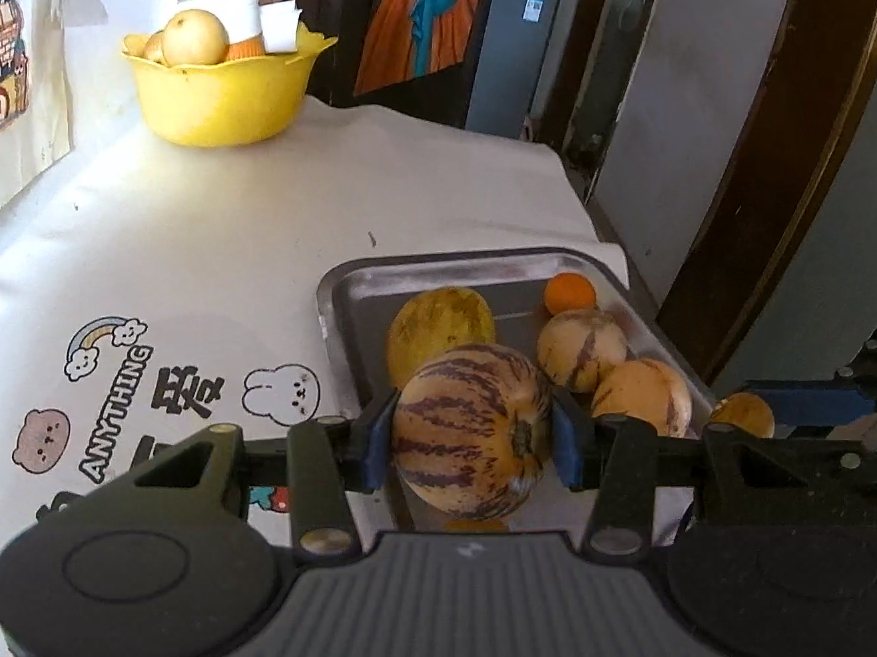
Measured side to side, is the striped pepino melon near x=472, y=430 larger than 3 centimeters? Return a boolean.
true
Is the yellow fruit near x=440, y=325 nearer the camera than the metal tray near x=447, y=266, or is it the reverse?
the yellow fruit
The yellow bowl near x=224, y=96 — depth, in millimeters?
about 357 millimeters
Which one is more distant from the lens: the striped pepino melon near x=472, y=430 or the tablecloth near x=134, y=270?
the tablecloth
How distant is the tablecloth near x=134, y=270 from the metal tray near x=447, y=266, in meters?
about 0.211 meters
